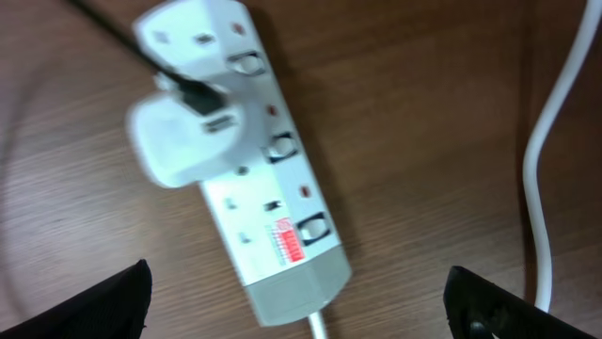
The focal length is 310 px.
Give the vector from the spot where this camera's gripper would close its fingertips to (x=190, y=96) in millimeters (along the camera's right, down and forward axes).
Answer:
(-43, -64, 27)

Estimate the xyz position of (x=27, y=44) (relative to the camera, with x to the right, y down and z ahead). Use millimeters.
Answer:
(-183, -84, 205)

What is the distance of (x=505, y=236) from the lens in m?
0.212

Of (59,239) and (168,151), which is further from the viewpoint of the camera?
(59,239)

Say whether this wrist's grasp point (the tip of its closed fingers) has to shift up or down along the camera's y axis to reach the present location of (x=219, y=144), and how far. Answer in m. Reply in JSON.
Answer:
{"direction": "up", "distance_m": 0.047}

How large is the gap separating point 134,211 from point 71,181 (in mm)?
48

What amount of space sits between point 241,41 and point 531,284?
25.8 centimetres

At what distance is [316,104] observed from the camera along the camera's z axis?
0.682 ft

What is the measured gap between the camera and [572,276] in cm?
21.3

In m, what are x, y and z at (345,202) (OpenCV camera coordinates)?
(0.033, 0.023, 0.210)

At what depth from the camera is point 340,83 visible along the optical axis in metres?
0.208

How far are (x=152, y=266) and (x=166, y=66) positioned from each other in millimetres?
134

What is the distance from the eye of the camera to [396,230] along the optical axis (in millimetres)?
211

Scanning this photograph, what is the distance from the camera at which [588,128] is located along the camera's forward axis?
0.211 metres

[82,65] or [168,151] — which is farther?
[82,65]

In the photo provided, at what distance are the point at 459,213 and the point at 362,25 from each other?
0.146m

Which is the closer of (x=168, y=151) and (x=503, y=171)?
(x=168, y=151)

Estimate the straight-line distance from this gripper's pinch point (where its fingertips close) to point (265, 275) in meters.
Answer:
0.099

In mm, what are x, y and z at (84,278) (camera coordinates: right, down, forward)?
(-148, 76, 210)

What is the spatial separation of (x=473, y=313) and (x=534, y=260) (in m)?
0.182

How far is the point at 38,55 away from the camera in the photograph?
0.205 meters

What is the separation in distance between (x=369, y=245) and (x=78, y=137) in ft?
0.699

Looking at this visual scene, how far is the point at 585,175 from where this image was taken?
0.212m

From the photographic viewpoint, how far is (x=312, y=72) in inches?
8.18

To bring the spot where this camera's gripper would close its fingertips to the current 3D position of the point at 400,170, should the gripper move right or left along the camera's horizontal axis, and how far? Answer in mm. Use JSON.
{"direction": "right", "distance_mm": 71}
